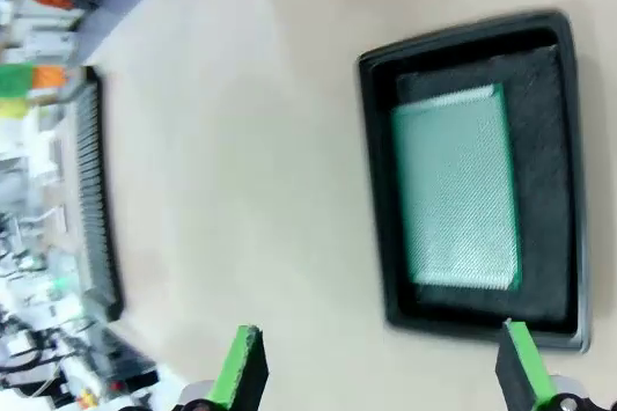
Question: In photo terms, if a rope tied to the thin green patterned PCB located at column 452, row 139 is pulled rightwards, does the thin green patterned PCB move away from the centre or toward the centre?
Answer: Away from the centre.

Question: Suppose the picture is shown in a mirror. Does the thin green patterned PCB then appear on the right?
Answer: No.

